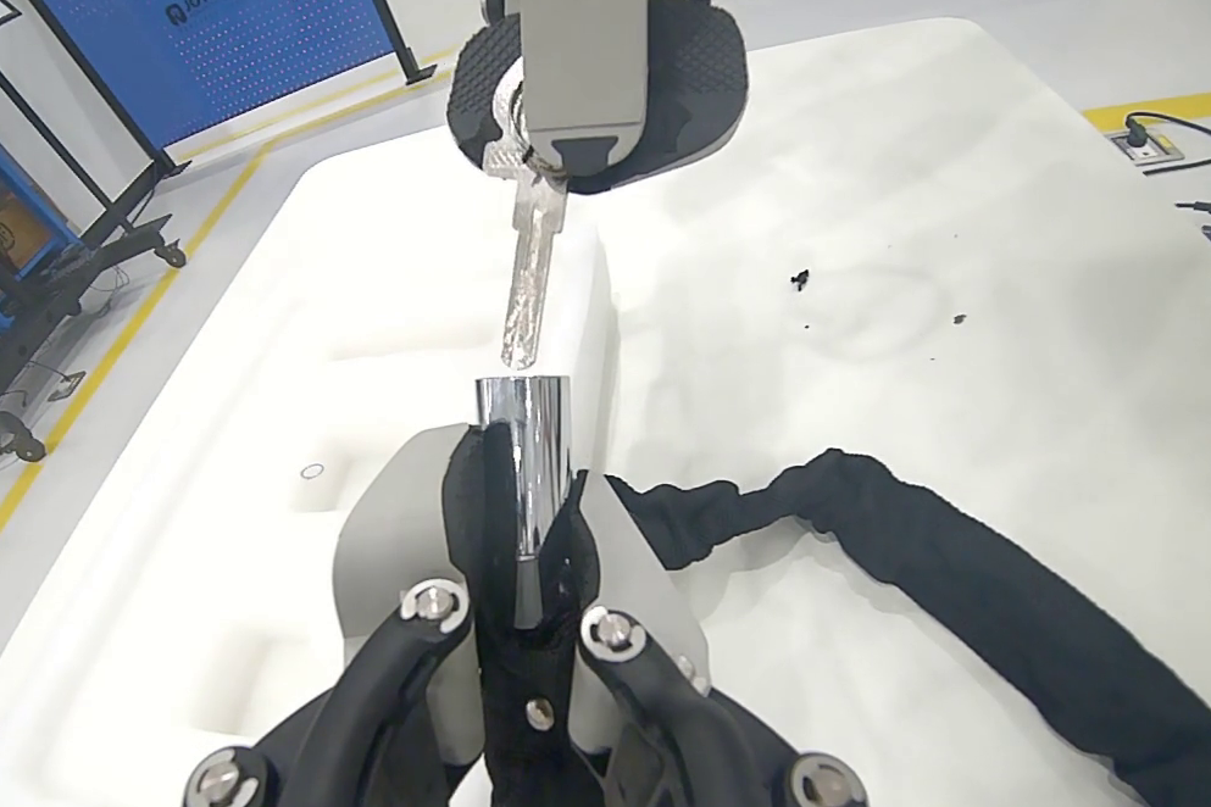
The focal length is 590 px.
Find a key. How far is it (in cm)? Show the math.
Position in the image: (542, 198)
Endpoints: (526, 368), (541, 173)
Size in pixels = √((541 − 526)² + (368 − 173)²) = 196 px
Real size ≈ 3.9 cm
Depth = focal length × real size ÷ size in pixels = 590 × 3.9 ÷ 196 = 11.7 cm
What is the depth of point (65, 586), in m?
0.304
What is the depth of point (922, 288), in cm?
27.4
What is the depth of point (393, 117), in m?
2.603
